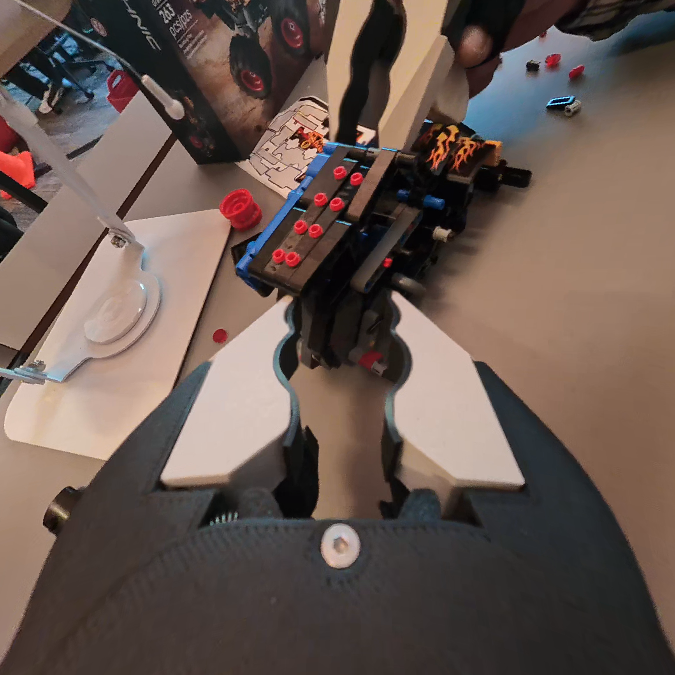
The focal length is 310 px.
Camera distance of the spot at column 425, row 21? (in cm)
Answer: 13.7 cm.
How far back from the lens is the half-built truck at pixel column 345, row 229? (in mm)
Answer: 127 mm.
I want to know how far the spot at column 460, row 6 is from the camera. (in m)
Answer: 0.129 m.
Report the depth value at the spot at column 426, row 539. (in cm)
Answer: 5.0 cm.
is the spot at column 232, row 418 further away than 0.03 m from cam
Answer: Yes.
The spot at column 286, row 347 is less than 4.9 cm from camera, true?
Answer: No.
